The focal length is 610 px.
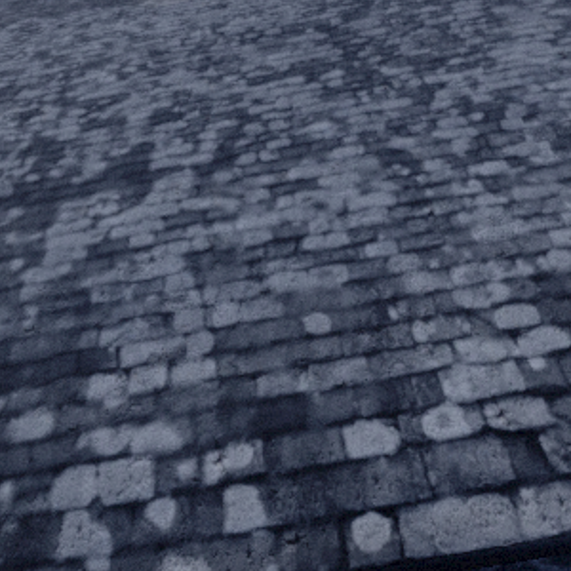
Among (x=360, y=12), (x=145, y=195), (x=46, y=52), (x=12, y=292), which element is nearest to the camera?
(x=12, y=292)

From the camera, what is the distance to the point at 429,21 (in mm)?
7210

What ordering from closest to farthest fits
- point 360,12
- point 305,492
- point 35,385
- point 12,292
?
1. point 305,492
2. point 35,385
3. point 12,292
4. point 360,12

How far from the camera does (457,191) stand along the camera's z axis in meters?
5.31

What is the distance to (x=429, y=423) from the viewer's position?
13.2 feet

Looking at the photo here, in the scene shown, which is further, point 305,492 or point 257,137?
point 257,137

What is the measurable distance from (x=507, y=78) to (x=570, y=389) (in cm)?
360

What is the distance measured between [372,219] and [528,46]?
10.1 feet

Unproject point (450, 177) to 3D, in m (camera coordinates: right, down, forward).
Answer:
(1.49, -0.96, 5.43)

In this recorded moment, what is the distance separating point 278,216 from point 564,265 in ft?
7.86

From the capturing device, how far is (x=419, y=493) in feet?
12.3

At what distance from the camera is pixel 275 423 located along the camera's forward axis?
13.7 feet

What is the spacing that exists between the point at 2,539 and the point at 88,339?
4.97 ft

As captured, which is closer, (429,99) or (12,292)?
(12,292)

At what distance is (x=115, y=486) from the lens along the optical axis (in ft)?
13.3

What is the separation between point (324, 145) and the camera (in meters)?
5.96

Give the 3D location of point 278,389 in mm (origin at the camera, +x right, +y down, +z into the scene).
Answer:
(-39, 744, 4344)

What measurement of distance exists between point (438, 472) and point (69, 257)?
360 cm

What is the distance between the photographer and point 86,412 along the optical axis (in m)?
4.44

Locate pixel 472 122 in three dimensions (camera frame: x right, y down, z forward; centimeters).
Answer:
(183, -157, 585)

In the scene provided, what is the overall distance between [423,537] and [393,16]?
6.16 metres

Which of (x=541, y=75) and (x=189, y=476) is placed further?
(x=541, y=75)

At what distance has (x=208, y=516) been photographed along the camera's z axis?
3844 mm
